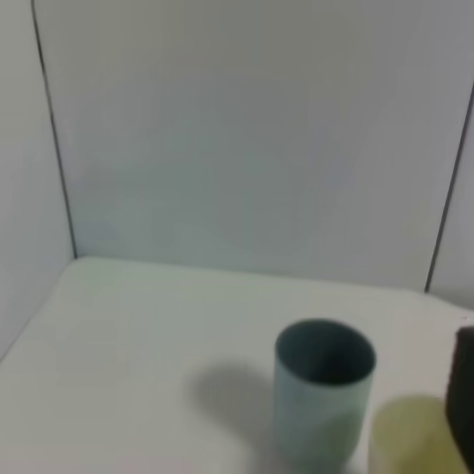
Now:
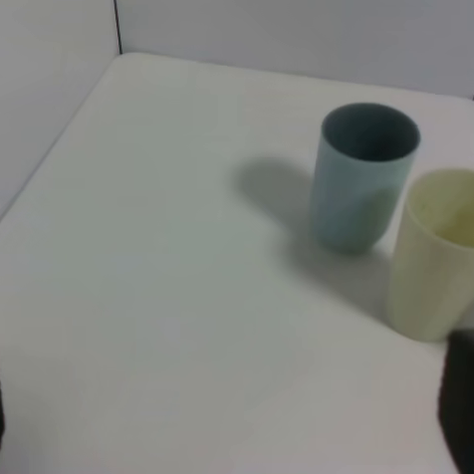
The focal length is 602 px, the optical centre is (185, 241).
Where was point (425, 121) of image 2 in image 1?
[378, 323]
